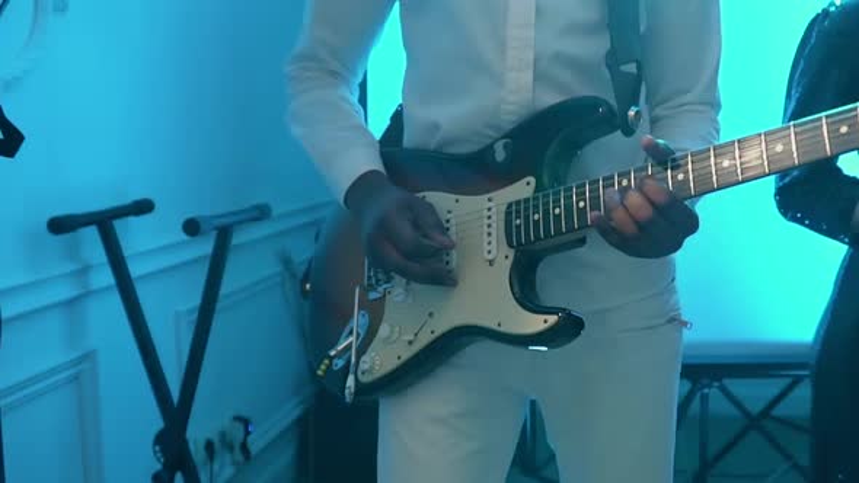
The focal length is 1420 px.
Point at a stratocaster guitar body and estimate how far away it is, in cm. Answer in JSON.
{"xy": [473, 261], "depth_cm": 159.4}
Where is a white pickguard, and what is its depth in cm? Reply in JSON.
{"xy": [463, 298], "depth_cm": 159.0}
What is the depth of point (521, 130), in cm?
154.4
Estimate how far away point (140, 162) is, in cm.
215.9
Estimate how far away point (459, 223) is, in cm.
161.0
